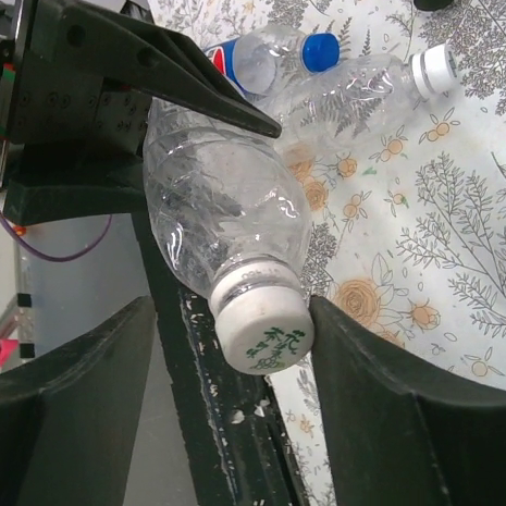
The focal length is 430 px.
(1) Would a right-to-left scan of this photo reach the blue cap at pixel [320, 48] before the white cap at pixel [434, 65]?
Solution: No.
(2) If image x increased to the left instead, would the x of the blue cap at pixel [320, 48] minus the x of the white cap at pixel [434, 65] be positive or negative?
Solution: Positive.
